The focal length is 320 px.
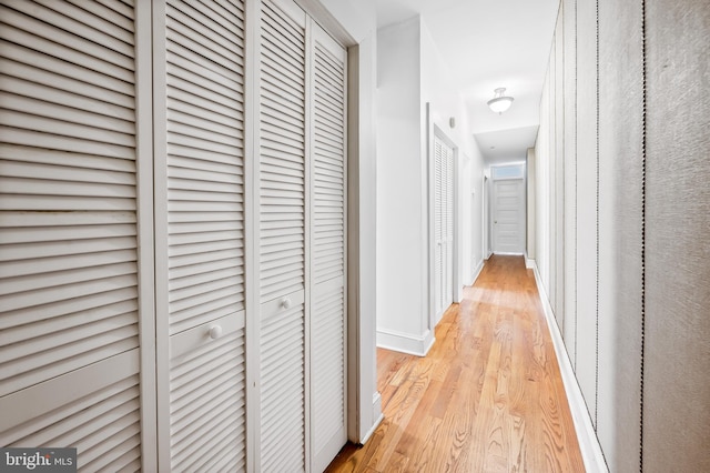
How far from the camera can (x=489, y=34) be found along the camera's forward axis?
9.50 feet

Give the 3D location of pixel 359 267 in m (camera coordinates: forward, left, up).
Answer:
(1.56, -0.02, -0.15)

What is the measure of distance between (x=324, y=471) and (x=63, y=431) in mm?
1168

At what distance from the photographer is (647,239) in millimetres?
892

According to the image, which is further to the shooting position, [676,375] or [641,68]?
[641,68]

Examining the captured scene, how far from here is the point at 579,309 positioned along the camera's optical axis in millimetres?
1797

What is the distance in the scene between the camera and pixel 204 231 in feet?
2.86

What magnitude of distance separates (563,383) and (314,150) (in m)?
2.31

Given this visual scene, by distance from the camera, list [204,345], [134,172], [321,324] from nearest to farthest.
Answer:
1. [134,172]
2. [204,345]
3. [321,324]

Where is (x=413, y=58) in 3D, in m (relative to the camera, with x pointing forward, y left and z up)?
(2.62, -0.48, 1.47)

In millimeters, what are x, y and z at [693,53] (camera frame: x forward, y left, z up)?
(648, -692, 372)

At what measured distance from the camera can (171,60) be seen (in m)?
0.78

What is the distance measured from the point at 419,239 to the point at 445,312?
1515 mm

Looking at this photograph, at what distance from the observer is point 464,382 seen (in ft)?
7.43

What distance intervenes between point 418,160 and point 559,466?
6.88 ft

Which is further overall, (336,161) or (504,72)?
(504,72)

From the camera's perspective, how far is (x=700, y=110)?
63 centimetres

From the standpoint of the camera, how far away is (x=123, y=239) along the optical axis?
69 cm

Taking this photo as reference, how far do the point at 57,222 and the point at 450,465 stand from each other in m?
1.77

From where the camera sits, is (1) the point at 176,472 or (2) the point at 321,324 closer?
(1) the point at 176,472

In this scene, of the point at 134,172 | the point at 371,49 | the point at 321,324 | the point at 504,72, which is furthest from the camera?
the point at 504,72

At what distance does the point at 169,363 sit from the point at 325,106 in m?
1.12

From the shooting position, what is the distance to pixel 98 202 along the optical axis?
645mm
